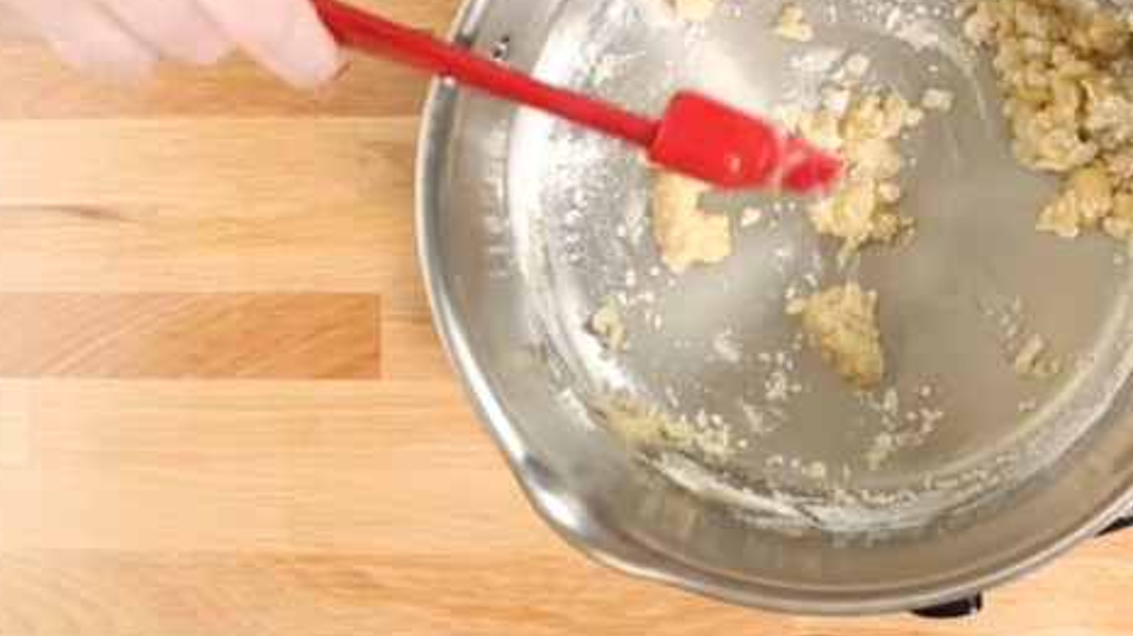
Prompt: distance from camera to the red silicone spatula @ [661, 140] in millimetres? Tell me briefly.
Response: Roughly 756 mm.

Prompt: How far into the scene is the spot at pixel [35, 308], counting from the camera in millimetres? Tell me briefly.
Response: Depth: 883 mm.

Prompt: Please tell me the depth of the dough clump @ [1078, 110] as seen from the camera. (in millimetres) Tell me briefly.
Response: Looks like 824 mm.

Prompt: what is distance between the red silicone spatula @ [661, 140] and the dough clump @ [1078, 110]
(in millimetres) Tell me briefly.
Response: 150 mm

